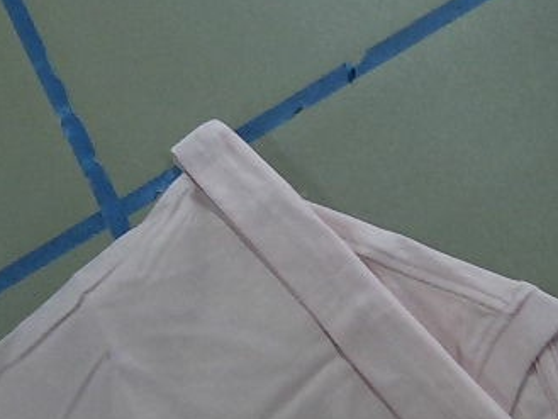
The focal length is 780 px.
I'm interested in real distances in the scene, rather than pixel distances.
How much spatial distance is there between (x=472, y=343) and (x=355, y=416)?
55mm

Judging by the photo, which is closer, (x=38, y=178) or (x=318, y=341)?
(x=318, y=341)

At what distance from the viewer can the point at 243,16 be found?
384 millimetres

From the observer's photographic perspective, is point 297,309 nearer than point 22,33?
Yes

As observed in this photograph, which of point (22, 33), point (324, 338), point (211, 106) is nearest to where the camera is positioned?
point (324, 338)

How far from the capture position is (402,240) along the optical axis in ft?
1.07

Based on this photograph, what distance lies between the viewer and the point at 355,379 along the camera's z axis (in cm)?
31.3

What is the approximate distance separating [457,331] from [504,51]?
0.413 feet

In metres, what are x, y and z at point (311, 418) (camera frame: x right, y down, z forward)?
(0.013, 0.084, 0.313)

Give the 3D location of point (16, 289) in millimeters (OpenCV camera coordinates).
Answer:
(-120, 37, 370)

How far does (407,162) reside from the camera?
33.6 centimetres

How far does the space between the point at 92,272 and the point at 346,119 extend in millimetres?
134

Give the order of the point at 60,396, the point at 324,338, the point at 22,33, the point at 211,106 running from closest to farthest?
1. the point at 324,338
2. the point at 60,396
3. the point at 211,106
4. the point at 22,33

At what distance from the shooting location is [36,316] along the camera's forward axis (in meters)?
0.36

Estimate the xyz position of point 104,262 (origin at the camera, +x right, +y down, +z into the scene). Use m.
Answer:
(-0.078, 0.024, 0.362)

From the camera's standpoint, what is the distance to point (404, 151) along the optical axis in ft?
1.11

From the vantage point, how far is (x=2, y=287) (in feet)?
1.22

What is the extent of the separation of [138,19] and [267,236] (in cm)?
13.6

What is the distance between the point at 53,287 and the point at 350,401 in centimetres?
14.7

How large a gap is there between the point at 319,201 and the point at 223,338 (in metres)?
0.07

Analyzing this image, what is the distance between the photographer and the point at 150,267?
0.35 m

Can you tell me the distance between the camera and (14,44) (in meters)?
0.41

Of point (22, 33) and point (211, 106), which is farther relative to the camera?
point (22, 33)
